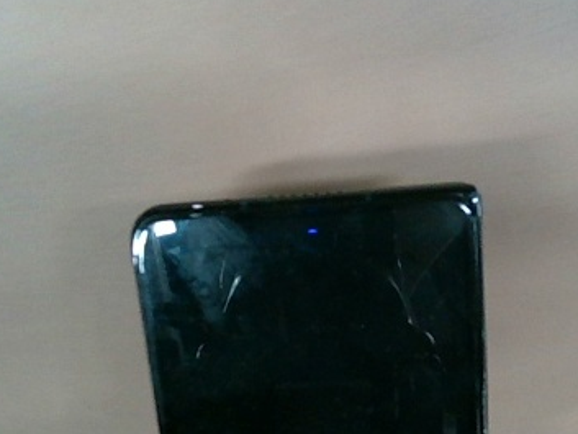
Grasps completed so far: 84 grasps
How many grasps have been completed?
So far, 84 grasps have been completed.
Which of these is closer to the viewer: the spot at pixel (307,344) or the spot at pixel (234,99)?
The spot at pixel (307,344) is the nearer one.
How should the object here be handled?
Hold it gently by its edges and avoid pressing on or scratching the glossy front.
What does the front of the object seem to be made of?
It seems to be made of glass or glossy plastic.
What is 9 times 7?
63
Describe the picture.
A glossy black device that looks like a phone, with a small blue light and pale streaks on its front, is seen against a plain beige surface.
